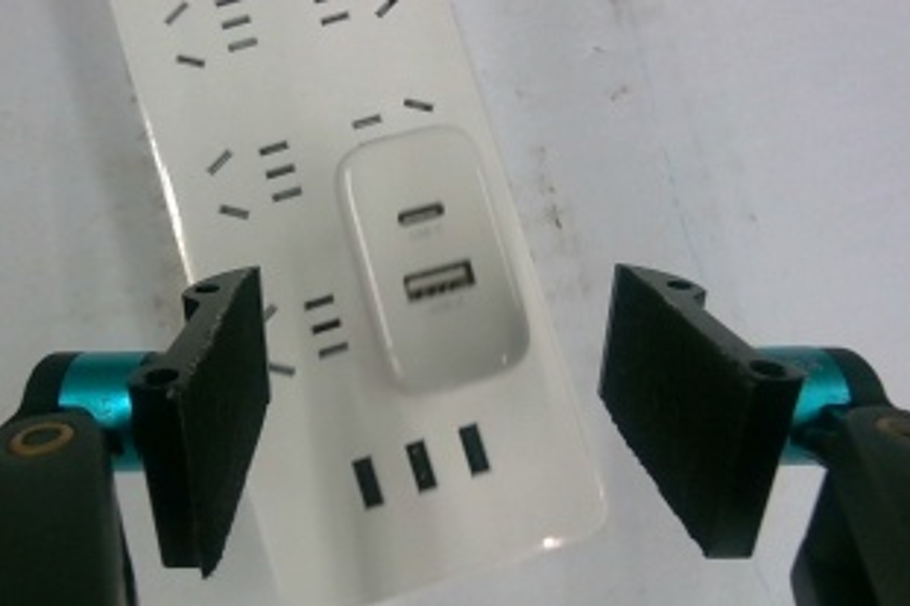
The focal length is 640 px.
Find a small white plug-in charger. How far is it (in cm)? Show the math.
Location: (414, 194)
Endpoints: (397, 137), (468, 381)
Size in pixels = √((468 − 397)² + (381 − 137)²) = 254 px
True size ≈ 6.5 cm
Distance from the camera = focal length × true size ÷ size in pixels = 640 × 6.5 ÷ 254 = 16.4 cm
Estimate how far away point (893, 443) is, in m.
0.070
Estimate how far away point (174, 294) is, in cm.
18.9
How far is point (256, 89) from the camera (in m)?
0.165
